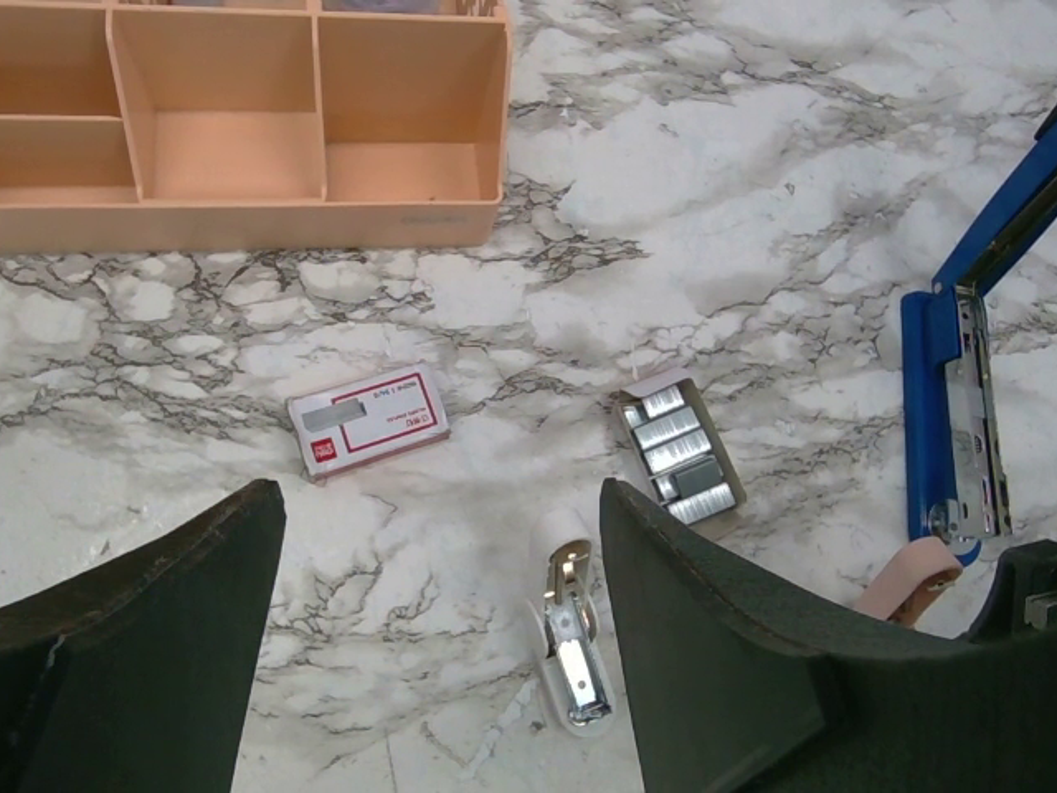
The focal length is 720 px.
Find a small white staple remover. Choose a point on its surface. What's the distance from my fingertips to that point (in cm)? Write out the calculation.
Where the fingertips would meet: at (438, 495), depth: about 14.9 cm
Small white staple remover: at (572, 636), depth: about 31.1 cm
Forward = object depth - fingertip depth = 31.1 - 14.9 = 16.2 cm
Right of the fingertips: about 5.0 cm
Down from the fingertips: about 8.2 cm
Straight-line distance = sqrt(forward^2 + right^2 + down^2) = sqrt(16.2^2 + 5.0^2 + 8.2^2) = 18.8 cm
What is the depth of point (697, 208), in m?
0.402
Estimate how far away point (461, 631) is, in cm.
32.4
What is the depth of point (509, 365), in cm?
36.1
